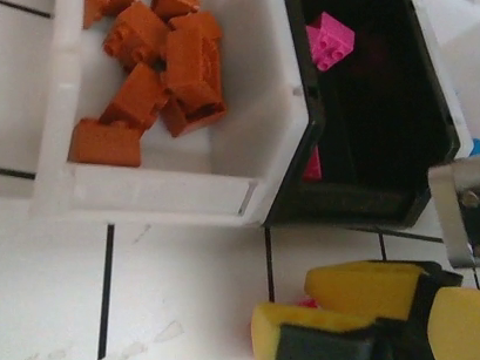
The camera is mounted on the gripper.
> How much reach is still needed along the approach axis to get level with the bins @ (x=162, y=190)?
4.6 inches.
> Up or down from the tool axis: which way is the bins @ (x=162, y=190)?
Down.
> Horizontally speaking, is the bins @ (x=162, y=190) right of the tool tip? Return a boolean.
False
